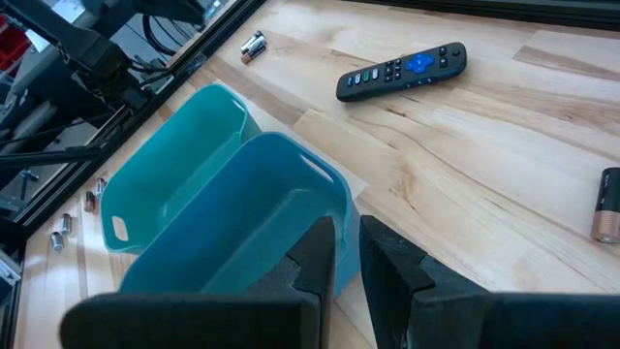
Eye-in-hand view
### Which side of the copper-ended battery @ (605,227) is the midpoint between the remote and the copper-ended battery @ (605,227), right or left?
left

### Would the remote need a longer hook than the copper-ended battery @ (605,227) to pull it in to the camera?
yes

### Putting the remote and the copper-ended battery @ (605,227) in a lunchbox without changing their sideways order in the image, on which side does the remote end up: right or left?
left

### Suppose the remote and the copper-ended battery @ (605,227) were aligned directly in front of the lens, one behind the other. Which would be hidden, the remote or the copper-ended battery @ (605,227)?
the remote

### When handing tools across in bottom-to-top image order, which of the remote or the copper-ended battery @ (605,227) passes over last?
the remote

